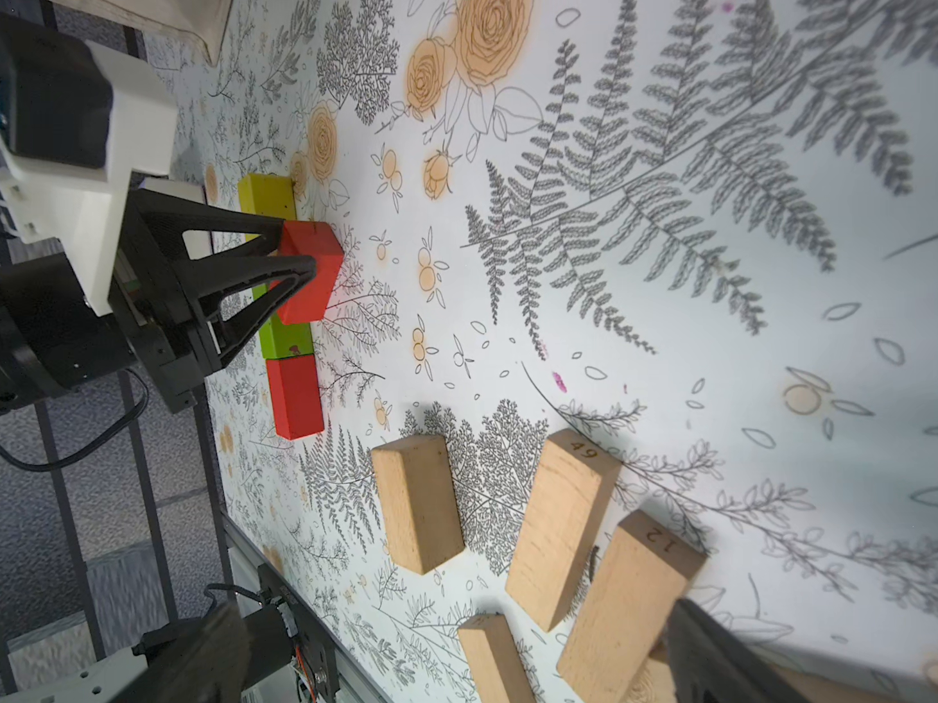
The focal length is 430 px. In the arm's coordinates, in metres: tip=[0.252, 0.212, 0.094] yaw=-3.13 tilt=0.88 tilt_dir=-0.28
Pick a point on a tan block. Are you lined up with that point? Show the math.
Tan block: pixel (578, 469)
Where the gripper would land, going straight down: (640, 494)
Gap right in the picture ≈ -0.015 m
Gap up in the picture ≈ 0.008 m
Picture right, in the arm's axes = (cos(yaw), sin(yaw)) = (cos(-3.13), sin(-3.13)) = (-1.000, -0.012)
Picture up, in the arm's axes = (-sin(yaw), cos(yaw)) = (0.012, -1.000)
Move = gap right × picture right + gap up × picture up = -0.015 × (-1.000, -0.012) + 0.008 × (0.012, -1.000) = (0.015, -0.008) m
Target = tip + move = (0.252, 0.212) + (0.015, -0.008) = (0.267, 0.204) m
Length of the move = √(0.015² + (-0.008)²) = 0.017 m
Lined up (within 0.02 m)? 0.017 < 0.02, so yes
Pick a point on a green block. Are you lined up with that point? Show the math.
Green block: pixel (283, 338)
Where the gripper would land, going straight down: (640, 494)
Gap right in the picture ≈ -0.258 m
Gap up in the picture ≈ 0.021 m
Picture right, in the arm's axes = (cos(yaw), sin(yaw)) = (cos(-3.13), sin(-3.13)) = (-1.000, -0.012)
Picture up, in the arm's axes = (-sin(yaw), cos(yaw)) = (0.012, -1.000)
Move = gap right × picture right + gap up × picture up = -0.258 × (-1.000, -0.012) + 0.021 × (0.012, -1.000) = (0.258, -0.018) m
Target = tip + move = (0.252, 0.212) + (0.258, -0.018) = (0.510, 0.194) m
Length of the move = √(0.258² + (-0.018)²) = 0.259 m
Lined up (within 0.02 m)? 0.259 ≥ 0.02, so no
